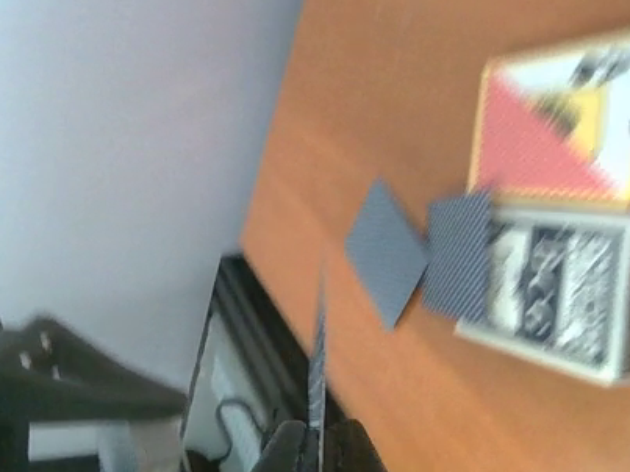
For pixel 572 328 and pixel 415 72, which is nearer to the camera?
pixel 572 328

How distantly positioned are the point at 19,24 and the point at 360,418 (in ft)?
1.346

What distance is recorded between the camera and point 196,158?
609 millimetres

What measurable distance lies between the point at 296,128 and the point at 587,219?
315 millimetres

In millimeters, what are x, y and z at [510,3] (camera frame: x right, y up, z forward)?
(100, 118, 310)

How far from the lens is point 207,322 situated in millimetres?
698

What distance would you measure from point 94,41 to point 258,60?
0.148 meters

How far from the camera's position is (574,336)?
24.0cm

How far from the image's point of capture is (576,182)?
243mm

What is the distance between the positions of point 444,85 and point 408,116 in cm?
3.5

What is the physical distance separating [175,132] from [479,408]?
15.76 inches

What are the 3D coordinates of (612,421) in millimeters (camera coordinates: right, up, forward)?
(120, -75, 245)

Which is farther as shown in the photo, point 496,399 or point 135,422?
point 496,399

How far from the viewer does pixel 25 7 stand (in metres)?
0.494

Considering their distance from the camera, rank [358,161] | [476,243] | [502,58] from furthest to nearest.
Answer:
[358,161] > [502,58] > [476,243]

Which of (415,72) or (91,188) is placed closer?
(415,72)

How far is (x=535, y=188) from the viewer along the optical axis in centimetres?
26.2

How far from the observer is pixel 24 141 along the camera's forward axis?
0.542 m

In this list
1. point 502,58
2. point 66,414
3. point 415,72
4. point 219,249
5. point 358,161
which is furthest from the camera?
point 219,249

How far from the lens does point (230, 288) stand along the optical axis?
64.2 cm

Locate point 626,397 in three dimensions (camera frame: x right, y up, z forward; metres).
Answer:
(0.123, -0.064, 0.240)

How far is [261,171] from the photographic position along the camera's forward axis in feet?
1.884

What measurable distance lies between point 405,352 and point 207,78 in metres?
0.339
